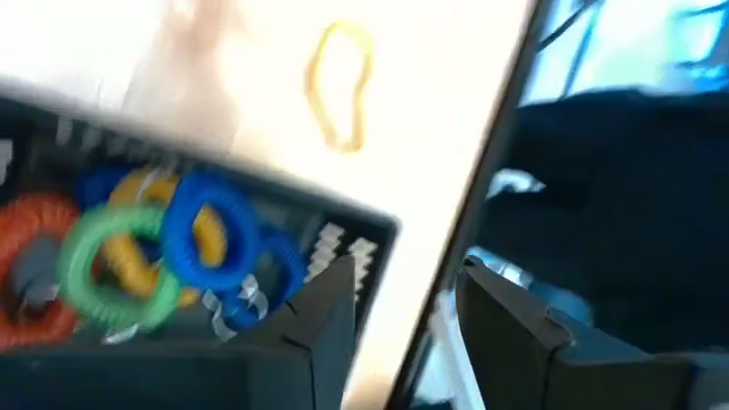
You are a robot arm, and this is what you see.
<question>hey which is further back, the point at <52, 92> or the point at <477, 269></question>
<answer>The point at <52, 92>.</answer>
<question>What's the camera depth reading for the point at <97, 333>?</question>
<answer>14.2 centimeters.</answer>
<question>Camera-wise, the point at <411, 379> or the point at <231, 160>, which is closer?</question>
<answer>The point at <231, 160>.</answer>
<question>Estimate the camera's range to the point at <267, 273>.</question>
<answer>18.8 centimeters.</answer>
